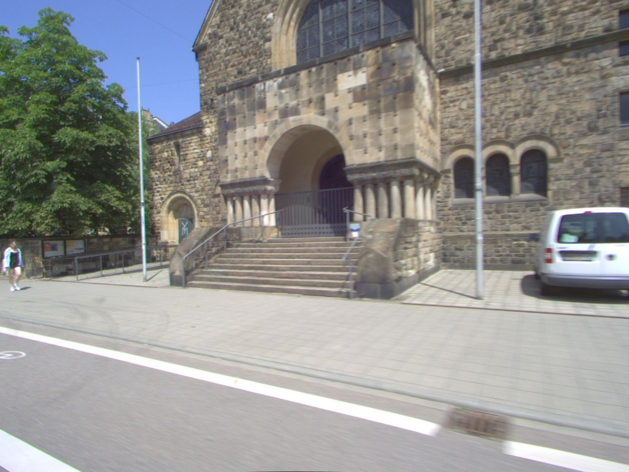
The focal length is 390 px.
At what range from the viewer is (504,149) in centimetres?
1329

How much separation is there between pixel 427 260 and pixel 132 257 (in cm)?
1544

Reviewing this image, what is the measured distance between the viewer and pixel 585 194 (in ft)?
40.2

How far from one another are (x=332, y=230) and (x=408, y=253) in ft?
12.3

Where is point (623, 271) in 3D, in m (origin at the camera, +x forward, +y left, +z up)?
(7.66, -5.85, -0.66)

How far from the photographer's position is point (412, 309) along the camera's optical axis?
26.0 feet

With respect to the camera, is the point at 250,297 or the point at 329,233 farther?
the point at 329,233

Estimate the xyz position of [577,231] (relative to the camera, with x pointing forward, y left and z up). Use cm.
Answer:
(934, -610, 8)

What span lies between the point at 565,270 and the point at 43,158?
1884 cm

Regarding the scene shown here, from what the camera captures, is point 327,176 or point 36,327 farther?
point 327,176

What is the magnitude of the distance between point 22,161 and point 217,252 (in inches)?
392

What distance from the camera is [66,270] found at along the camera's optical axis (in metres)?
17.1

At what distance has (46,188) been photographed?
1607cm

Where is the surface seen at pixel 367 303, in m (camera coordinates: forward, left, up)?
(8.52, -1.15, -1.43)

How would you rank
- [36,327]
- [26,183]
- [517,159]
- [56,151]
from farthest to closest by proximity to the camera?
[56,151] → [26,183] → [517,159] → [36,327]

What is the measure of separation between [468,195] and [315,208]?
578 cm

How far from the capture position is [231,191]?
14283mm

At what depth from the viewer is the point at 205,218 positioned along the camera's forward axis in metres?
19.7

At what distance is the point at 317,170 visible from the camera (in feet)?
52.4

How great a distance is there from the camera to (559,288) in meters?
8.80

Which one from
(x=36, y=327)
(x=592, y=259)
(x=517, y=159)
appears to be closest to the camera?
(x=36, y=327)

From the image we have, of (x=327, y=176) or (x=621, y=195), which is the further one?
(x=327, y=176)

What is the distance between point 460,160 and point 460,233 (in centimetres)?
255
